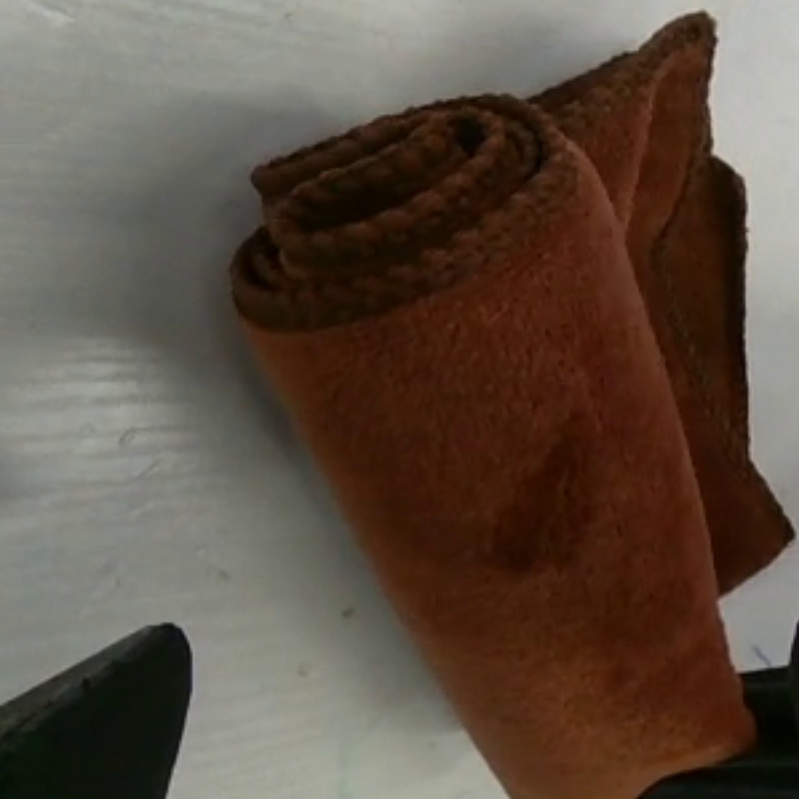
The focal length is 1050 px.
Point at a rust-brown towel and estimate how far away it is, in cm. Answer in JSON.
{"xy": [493, 284], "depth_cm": 15.0}
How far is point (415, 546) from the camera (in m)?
0.17
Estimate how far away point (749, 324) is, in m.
0.28
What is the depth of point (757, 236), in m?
0.27
